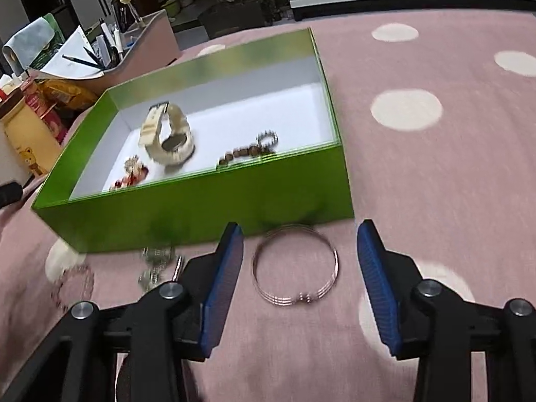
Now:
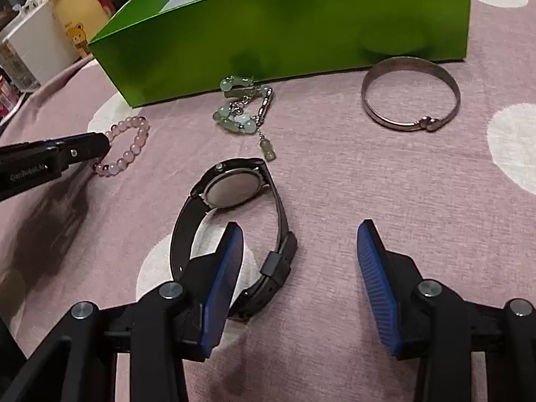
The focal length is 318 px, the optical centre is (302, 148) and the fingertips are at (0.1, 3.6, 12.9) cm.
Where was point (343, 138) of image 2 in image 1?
[235, 310]
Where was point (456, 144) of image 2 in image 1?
[331, 316]
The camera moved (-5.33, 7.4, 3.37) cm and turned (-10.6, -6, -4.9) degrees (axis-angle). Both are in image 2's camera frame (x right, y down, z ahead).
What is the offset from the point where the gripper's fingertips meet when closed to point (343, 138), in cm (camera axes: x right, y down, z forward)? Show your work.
Same point in image 1: (235, 310)
Lens distortion: too large to triangulate
Depth: about 17.5 cm
Right of the camera = (x - centre x) * depth / focal length = (343 - 302) * 17.5 / 318 = 2.3 cm
Down from the camera = (y - centre y) * depth / focal length = (138 - 148) * 17.5 / 318 = -0.6 cm
Offset = (right, down, depth) - fingertips = (2.3, -0.6, 17.5) - (0.1, 3.6, 12.9) = (2.2, -4.2, 4.6) cm
Between the fingers? no
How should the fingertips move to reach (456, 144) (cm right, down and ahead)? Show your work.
Same point in image 1: (331, 316)
Lens distortion: too large to triangulate
Depth: about 15.4 cm
Right of the camera: about 8.1 cm
Down from the camera: about -0.2 cm
Offset = (right, down, depth) - fingertips = (8.1, -0.2, 15.4) - (0.1, 3.6, 12.9) = (8.0, -3.8, 2.5) cm
Between the fingers? no
